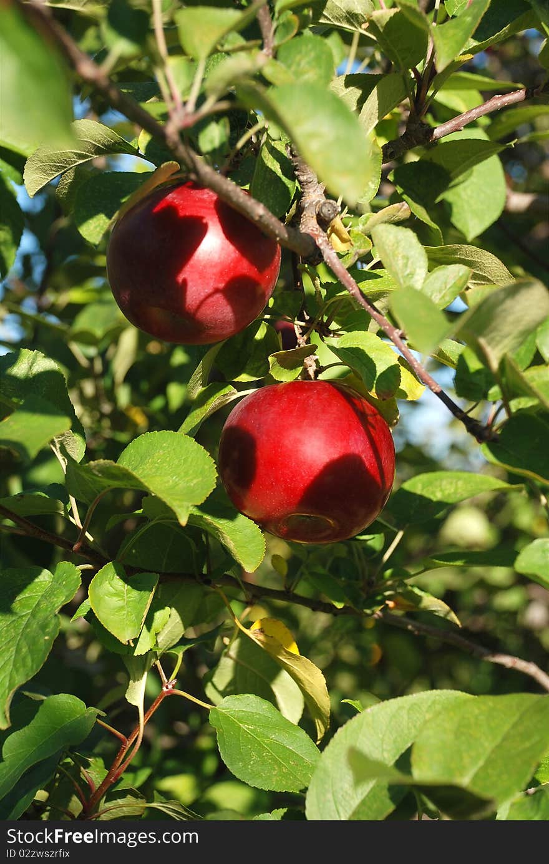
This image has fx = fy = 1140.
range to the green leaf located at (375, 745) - 43.2 cm.
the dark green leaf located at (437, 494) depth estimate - 54.8 cm.
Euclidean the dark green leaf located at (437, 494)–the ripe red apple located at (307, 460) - 9.2 cm.
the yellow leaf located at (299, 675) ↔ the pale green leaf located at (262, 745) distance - 4.8 cm.
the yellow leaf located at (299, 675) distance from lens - 53.9 cm.
